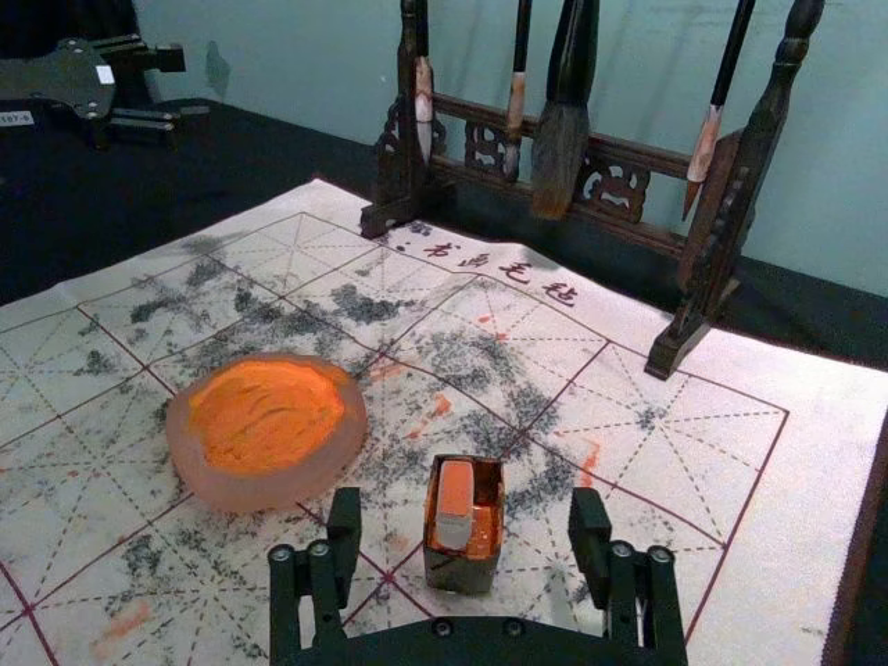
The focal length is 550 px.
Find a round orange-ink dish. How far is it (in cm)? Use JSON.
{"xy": [264, 433], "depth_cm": 26.1}
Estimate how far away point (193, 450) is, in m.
0.25
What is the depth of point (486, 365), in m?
0.31
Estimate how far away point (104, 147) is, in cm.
34.4
